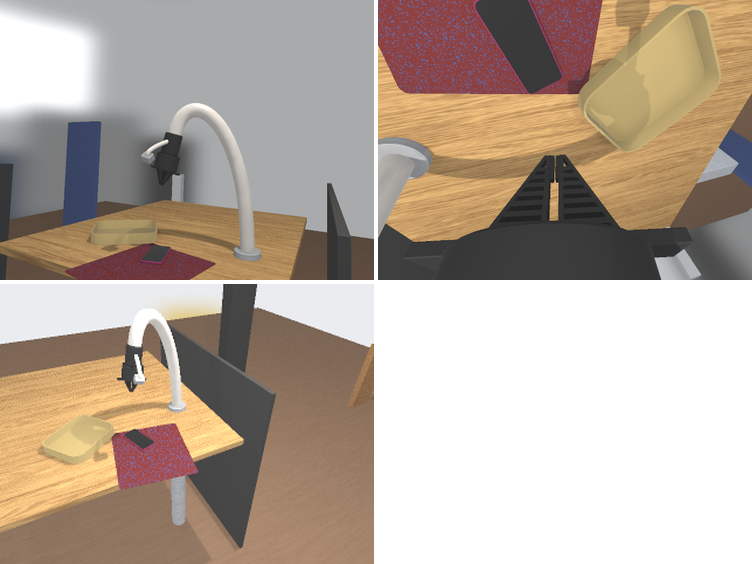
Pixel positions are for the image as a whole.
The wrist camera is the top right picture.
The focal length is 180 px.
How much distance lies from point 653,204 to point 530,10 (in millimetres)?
763

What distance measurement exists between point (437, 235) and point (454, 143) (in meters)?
0.343

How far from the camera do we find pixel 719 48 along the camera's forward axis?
1.150ft

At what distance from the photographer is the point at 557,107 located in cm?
35.7

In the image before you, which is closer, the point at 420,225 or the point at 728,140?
the point at 420,225

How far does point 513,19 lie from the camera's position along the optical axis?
24.9 cm

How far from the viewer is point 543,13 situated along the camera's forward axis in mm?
257

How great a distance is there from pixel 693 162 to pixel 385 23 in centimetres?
78.2

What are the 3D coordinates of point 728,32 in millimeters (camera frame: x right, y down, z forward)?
(313, -205, 334)

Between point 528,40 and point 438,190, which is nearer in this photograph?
point 528,40

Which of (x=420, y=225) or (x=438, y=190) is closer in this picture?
(x=438, y=190)

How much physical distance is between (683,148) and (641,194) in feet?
0.727

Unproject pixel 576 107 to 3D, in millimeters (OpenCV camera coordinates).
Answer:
(23, -66, 366)

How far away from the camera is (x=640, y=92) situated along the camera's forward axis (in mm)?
373

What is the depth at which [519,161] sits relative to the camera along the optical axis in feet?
1.393

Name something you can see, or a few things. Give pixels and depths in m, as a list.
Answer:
- phone (519, 35): 0.262 m
- tray (653, 79): 0.359 m

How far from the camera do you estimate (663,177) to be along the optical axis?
61.5 centimetres

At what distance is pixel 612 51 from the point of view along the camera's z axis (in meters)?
0.311
